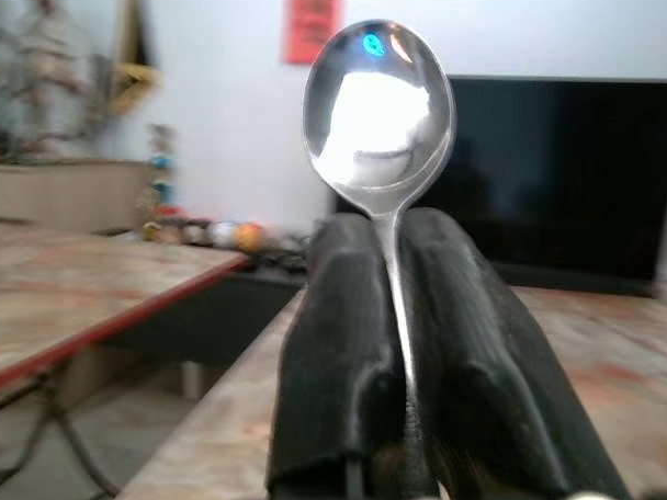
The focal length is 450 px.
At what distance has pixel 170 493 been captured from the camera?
0.28 m

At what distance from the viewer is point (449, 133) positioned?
0.11 metres

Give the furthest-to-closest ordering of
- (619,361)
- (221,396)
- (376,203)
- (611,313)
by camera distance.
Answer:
(611,313) > (619,361) > (221,396) > (376,203)

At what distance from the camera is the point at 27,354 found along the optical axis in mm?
465

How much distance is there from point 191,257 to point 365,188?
0.93m

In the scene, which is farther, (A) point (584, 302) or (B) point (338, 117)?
(A) point (584, 302)

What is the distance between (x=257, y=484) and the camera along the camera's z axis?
0.960ft

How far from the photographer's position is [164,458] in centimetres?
30.9

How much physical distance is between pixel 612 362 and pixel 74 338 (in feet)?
2.16

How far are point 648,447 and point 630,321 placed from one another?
46.3 centimetres

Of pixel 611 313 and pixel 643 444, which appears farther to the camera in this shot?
pixel 611 313

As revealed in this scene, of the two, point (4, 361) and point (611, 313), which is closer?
point (4, 361)

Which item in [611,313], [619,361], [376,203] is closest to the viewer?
[376,203]

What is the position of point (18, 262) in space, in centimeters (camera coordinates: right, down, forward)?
(-59.6, 2.4, 83.4)

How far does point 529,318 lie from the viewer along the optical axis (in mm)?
70

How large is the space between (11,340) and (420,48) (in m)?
0.55

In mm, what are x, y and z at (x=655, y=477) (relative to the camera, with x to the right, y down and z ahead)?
(240, 169, 330)

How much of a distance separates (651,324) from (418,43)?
2.781 ft

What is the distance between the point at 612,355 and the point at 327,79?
613mm

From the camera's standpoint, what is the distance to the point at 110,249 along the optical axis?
3.261 feet

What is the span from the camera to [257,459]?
31.9cm

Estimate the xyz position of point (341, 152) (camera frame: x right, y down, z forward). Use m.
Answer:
(0.002, -0.025, 0.115)

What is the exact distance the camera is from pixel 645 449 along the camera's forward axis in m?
0.37
